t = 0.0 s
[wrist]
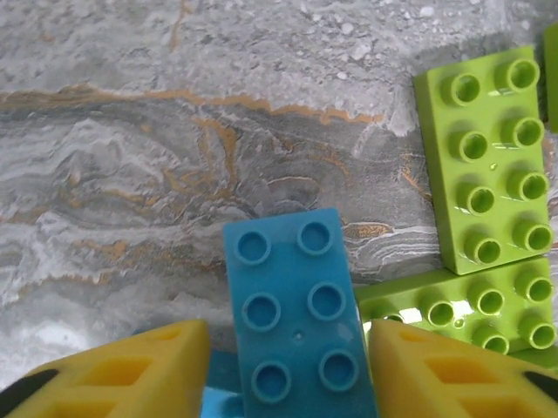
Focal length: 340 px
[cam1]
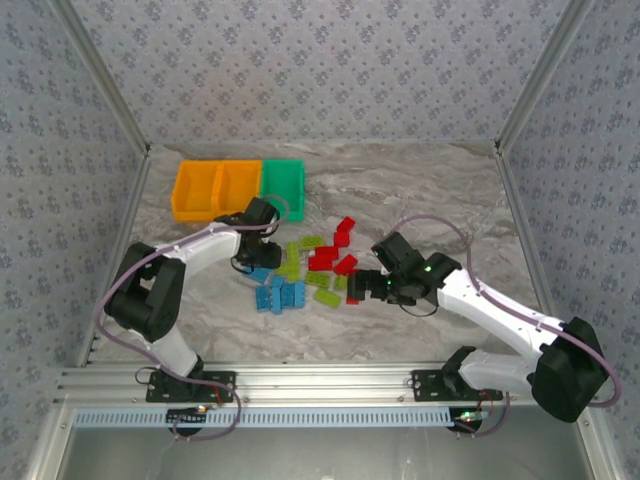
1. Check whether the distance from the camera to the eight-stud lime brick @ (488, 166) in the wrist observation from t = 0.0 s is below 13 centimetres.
yes
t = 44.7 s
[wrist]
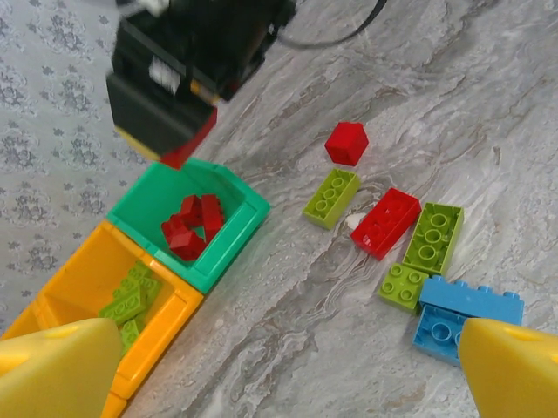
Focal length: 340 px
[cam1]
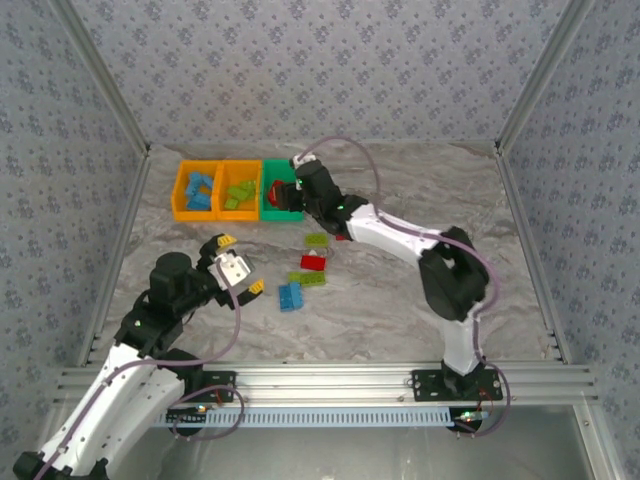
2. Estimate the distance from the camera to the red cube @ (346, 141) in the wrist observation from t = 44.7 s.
38.3 centimetres
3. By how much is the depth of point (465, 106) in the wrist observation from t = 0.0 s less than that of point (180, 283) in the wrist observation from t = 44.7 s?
25.1 centimetres
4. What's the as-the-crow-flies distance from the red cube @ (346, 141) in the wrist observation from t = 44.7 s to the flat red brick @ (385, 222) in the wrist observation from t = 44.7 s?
11.3 centimetres
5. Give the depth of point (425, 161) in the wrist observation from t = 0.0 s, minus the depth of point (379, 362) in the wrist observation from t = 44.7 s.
-16.1 centimetres
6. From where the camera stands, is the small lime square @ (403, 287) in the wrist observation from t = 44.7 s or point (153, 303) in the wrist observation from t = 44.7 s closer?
the small lime square @ (403, 287) in the wrist observation from t = 44.7 s
